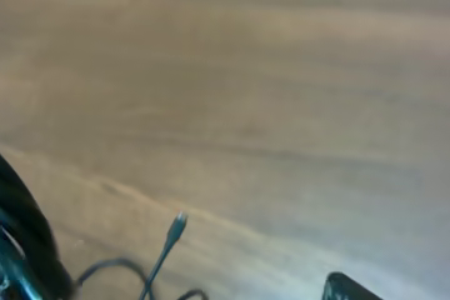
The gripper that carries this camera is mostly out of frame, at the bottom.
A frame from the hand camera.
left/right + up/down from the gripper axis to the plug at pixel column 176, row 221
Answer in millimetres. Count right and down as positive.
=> -4, 193
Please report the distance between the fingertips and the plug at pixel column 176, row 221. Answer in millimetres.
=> 354
